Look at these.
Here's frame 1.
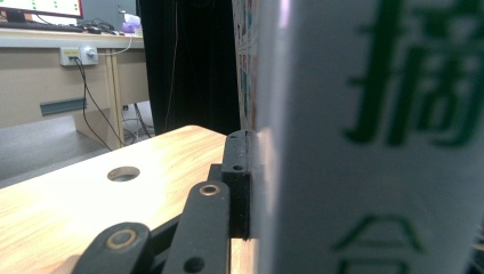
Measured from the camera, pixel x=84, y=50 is 4 ft away.
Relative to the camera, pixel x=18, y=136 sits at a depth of 6 ft.
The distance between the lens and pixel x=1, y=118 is 4 ft.
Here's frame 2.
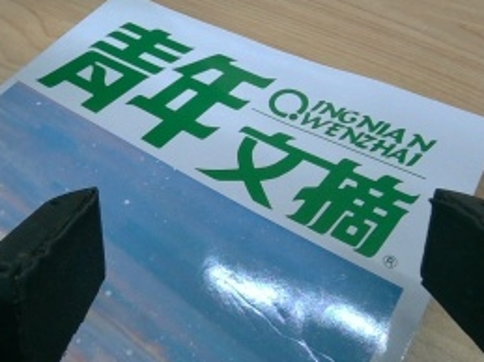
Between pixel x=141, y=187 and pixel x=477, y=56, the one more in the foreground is pixel x=141, y=187.
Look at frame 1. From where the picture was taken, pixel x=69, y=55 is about 4 ft away.
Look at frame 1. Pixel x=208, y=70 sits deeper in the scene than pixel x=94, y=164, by 4 ft.
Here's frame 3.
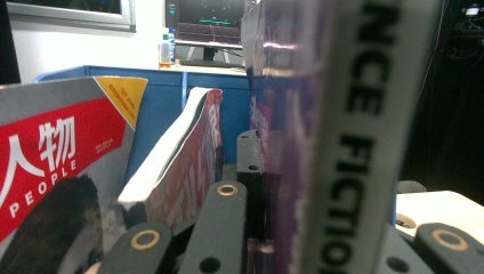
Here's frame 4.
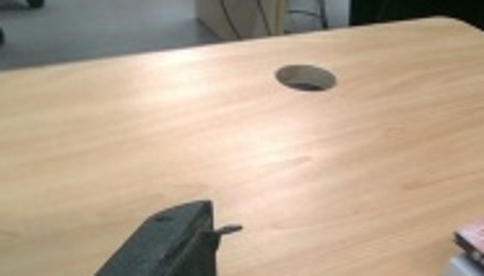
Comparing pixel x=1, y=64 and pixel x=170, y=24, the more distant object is pixel x=170, y=24.
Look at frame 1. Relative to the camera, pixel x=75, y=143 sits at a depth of 6 ft.
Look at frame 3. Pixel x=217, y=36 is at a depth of 6 ft.
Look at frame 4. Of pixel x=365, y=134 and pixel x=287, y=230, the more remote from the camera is pixel x=365, y=134.
